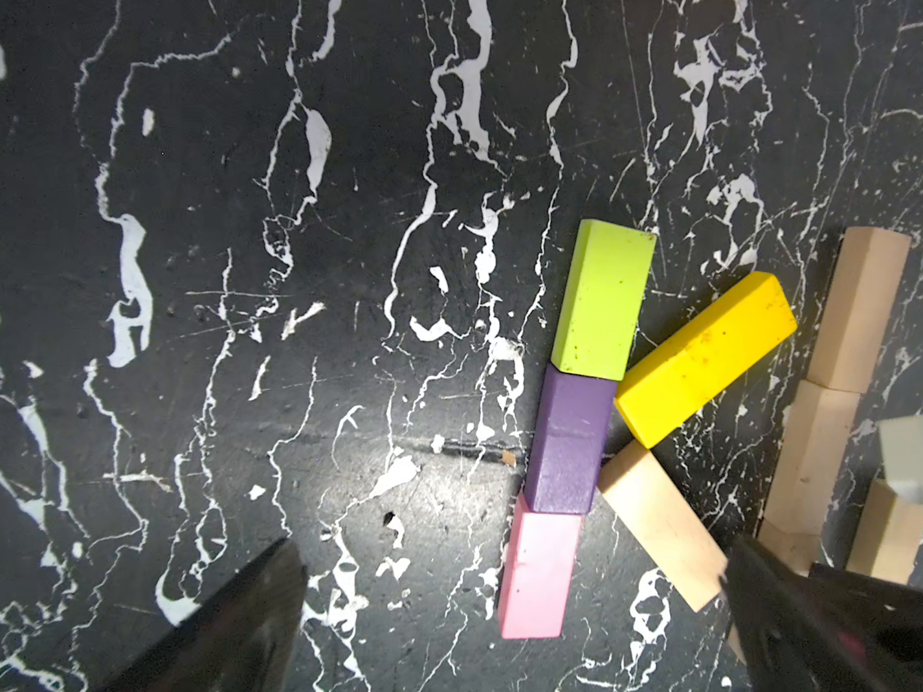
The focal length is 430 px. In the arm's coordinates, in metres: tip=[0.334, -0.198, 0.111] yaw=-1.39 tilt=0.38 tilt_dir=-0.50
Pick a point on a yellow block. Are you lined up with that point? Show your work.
Yellow block: at (743, 325)
Spot straight below the gripper: (466, 399)
Gap right in the picture ≈ 0.125 m
Gap up in the picture ≈ 0.028 m
Picture right, in the arm's axes = (cos(yaw), sin(yaw)) = (cos(-1.39), sin(-1.39)) = (0.180, -0.984)
Picture up, in the arm's axes = (-sin(yaw), cos(yaw)) = (0.984, 0.180)
Move = gap right × picture right + gap up × picture up = 0.125 × (0.180, -0.984) + 0.028 × (0.984, 0.180) = (0.050, -0.118) m
Target = tip + move = (0.334, -0.198) + (0.050, -0.118) = (0.384, -0.316) m
Distance to move = √(0.050² + (-0.118)²) = 0.128 m
Lined up (within 0.02 m)? 0.128 ≥ 0.02, so no
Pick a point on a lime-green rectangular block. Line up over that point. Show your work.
Lime-green rectangular block: at (613, 252)
Spot straight below the gripper: (466, 399)
Gap right in the picture ≈ 0.061 m
Gap up in the picture ≈ 0.059 m
Picture right, in the arm's axes = (cos(yaw), sin(yaw)) = (cos(-1.39), sin(-1.39)) = (0.180, -0.984)
Picture up, in the arm's axes = (-sin(yaw), cos(yaw)) = (0.984, 0.180)
Move = gap right × picture right + gap up × picture up = 0.061 × (0.180, -0.984) + 0.059 × (0.984, 0.180) = (0.069, -0.049) m
Target = tip + move = (0.334, -0.198) + (0.069, -0.049) = (0.403, -0.247) m
Distance to move = √(0.069² + (-0.049)²) = 0.085 m
Lined up before the move (within 0.02 m)? 0.085 ≥ 0.02, so no
